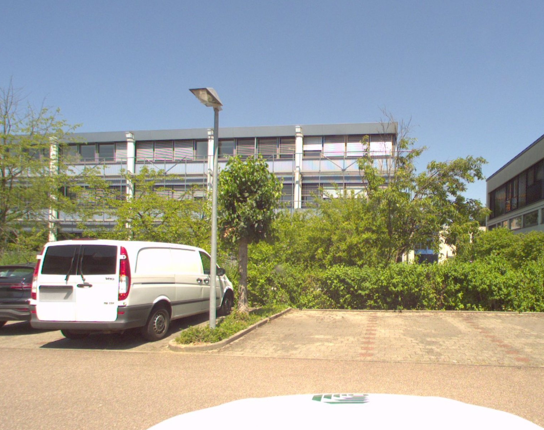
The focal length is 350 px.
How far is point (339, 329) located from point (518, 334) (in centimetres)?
364

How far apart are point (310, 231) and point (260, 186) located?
497cm

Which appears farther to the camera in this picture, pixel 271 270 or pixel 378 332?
pixel 271 270

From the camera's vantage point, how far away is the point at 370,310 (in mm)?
9720

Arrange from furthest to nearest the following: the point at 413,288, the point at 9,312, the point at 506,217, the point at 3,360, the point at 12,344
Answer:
the point at 506,217 → the point at 413,288 → the point at 9,312 → the point at 12,344 → the point at 3,360

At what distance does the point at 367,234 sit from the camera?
36.4ft

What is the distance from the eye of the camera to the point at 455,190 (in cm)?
1350

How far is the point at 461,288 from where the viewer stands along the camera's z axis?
923cm

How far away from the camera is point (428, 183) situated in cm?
1242

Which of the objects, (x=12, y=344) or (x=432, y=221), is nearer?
(x=12, y=344)

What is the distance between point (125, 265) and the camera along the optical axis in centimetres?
635

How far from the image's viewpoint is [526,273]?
29.7ft

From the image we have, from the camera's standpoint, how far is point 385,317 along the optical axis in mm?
8576

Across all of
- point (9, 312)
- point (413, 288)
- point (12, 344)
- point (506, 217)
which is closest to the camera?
point (12, 344)

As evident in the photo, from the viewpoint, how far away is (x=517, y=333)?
604 centimetres

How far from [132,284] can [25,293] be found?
3.11 metres

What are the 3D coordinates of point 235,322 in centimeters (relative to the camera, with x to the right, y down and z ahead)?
(-74, 231, 761)

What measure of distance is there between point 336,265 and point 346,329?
156 inches

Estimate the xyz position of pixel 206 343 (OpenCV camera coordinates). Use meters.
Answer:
(-1.07, 2.17, 6.00)

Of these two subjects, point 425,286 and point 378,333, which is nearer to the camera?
point 378,333

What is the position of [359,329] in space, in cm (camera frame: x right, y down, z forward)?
(189, 242, 704)

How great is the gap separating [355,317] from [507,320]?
3814mm

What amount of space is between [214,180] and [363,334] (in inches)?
163
